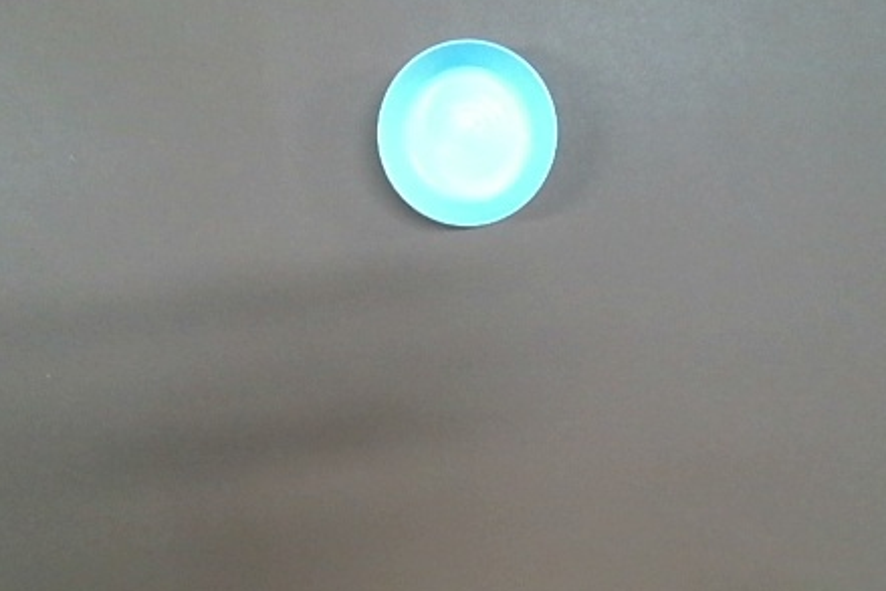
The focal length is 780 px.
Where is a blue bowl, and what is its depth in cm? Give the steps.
Location: (469, 134)
Edge pixels: (467, 39), (467, 226)
Size in pixels = 226 - 39 = 187 px
Real size ≈ 12.4 cm
Depth = focal length · real size / size in pixels = 780 · 12.4 / 187 = 51.7 cm
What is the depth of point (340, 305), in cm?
59.4
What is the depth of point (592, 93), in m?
0.548
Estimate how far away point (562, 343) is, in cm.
59.8
